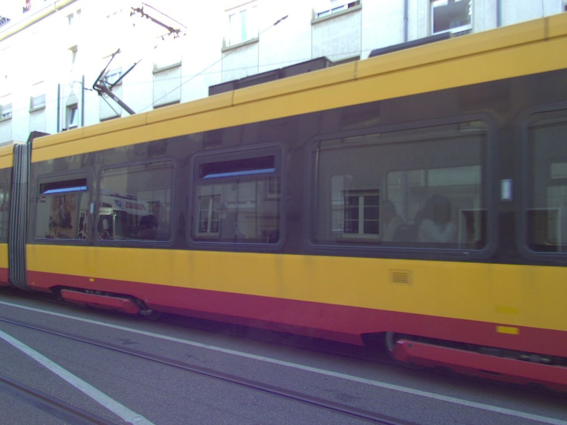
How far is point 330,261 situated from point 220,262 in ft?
4.96

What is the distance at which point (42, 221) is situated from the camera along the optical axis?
795 cm

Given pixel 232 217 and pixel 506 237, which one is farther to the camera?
pixel 232 217

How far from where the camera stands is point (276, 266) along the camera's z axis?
523cm

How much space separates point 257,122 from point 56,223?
474 cm

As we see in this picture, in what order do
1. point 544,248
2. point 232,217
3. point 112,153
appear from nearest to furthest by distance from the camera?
1. point 544,248
2. point 232,217
3. point 112,153

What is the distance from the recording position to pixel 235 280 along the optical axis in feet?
18.1

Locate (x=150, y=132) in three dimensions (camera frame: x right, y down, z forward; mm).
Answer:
(-2018, -1180, 6527)

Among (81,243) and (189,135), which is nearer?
(189,135)

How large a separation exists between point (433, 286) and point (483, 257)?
0.48 meters

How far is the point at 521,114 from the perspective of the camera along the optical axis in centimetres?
405

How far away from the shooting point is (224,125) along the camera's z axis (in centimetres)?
580

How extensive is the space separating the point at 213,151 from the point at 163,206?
1.31 metres

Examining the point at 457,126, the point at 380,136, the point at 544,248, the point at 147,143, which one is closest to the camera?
the point at 544,248

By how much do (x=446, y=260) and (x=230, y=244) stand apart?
98.7 inches

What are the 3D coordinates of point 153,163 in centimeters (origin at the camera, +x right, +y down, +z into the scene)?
(-194, -72, 642)

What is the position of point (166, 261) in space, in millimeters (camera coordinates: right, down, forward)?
(-1658, 681, 6126)

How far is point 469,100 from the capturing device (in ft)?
14.2

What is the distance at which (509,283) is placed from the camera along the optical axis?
160 inches

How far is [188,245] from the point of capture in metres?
5.92

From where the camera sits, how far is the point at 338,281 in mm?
4819

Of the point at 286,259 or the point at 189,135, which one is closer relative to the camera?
the point at 286,259

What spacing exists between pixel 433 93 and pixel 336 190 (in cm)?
130
